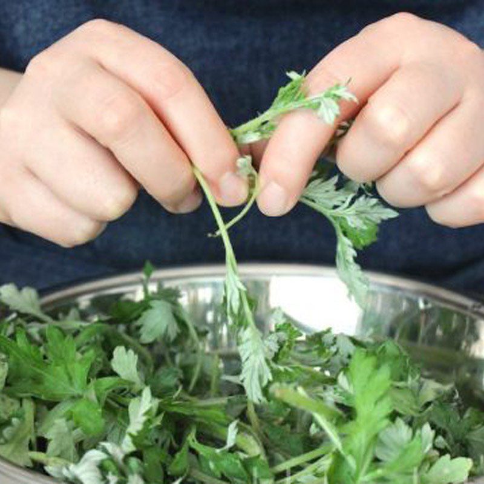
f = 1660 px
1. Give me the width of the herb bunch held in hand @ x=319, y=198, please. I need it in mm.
Roughly 53 mm
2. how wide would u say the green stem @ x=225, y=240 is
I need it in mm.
Roughly 2 mm
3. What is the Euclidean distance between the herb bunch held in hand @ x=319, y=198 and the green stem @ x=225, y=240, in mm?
Roughly 41 mm
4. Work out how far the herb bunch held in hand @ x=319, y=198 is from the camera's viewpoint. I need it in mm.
Roughly 526 mm
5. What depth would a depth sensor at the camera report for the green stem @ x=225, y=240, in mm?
Roughly 501 mm
